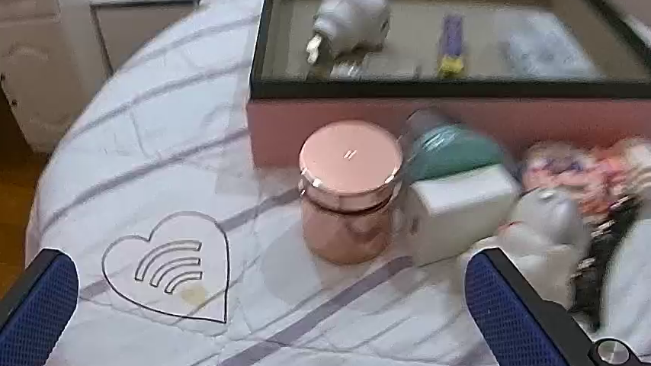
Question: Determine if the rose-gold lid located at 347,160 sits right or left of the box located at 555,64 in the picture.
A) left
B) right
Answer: A) left

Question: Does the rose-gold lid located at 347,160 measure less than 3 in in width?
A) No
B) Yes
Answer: B) Yes

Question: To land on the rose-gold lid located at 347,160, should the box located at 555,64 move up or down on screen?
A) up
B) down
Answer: B) down

